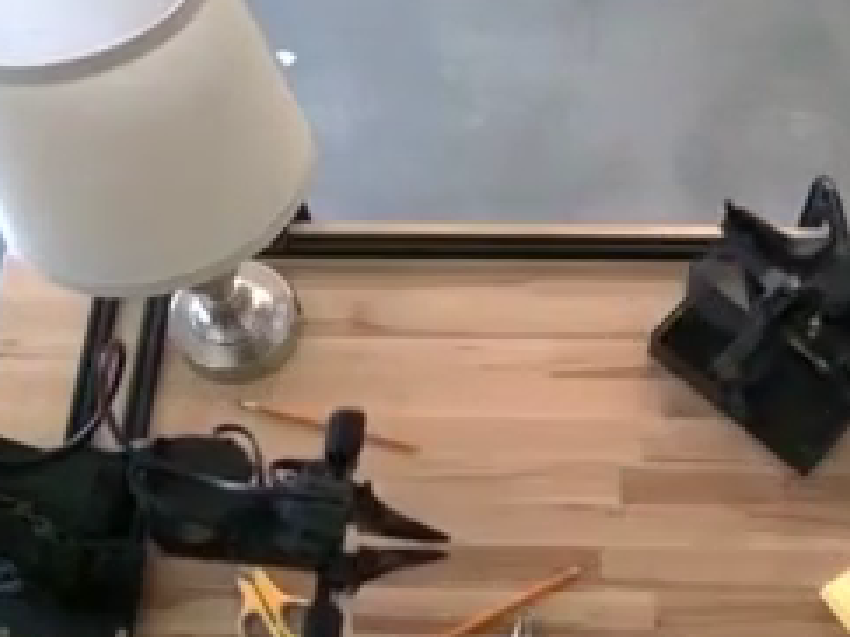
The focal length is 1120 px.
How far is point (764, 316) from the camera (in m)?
0.903
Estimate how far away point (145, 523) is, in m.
0.769
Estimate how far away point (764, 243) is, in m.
0.918
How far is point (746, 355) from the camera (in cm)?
86.8
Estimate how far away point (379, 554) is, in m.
0.831
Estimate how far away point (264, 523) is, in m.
0.807
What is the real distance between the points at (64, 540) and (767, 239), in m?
0.586
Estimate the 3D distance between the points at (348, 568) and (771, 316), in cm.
38.8
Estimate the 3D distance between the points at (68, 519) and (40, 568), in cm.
14.8
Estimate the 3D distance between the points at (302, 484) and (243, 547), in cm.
7.5
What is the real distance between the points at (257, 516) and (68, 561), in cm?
22.0
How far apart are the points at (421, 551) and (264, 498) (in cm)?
12.3
